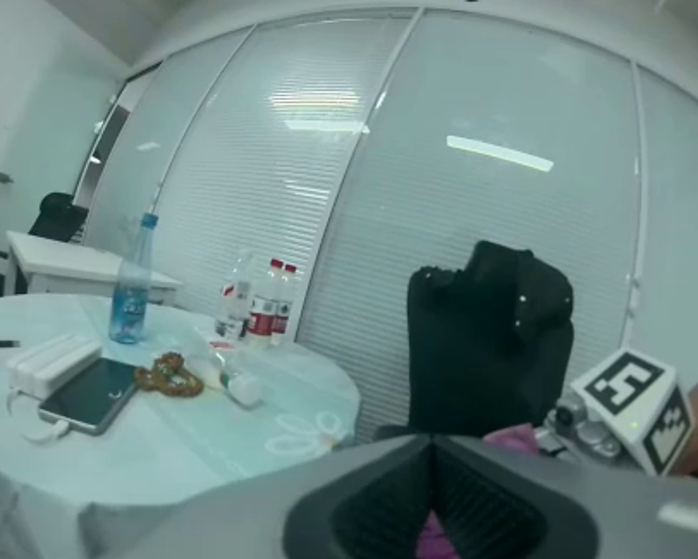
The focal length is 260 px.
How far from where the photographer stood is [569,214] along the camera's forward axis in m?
0.682

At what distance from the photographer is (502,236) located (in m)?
0.756

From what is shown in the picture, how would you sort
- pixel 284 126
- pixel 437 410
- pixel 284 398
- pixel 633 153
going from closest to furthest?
pixel 284 398, pixel 437 410, pixel 633 153, pixel 284 126

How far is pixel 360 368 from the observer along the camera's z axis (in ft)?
2.819

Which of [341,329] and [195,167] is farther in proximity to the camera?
[195,167]

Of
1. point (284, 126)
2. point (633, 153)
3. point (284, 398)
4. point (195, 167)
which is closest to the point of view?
point (284, 398)

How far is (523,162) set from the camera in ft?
2.503

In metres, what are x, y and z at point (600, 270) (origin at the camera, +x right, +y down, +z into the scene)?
(0.837, -0.054, 0.618)

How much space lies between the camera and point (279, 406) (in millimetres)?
382

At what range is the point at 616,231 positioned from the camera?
60.9cm

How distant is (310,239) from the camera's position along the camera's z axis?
3.245 ft

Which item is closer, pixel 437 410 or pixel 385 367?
pixel 437 410

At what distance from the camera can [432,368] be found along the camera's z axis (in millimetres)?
548

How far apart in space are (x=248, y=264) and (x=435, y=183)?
2.155ft

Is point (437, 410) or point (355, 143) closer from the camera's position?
point (437, 410)

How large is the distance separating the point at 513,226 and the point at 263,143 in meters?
1.119

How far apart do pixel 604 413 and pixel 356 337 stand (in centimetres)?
79.3

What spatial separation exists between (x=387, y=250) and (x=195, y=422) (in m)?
0.736

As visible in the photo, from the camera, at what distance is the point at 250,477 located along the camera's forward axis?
213 millimetres

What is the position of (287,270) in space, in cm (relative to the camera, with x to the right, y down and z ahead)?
(-17.9, -2.6, 78.2)

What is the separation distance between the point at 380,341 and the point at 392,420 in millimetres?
279

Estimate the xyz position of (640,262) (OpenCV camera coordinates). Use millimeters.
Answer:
(984, -95, 544)

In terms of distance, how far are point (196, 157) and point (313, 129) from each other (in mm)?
713
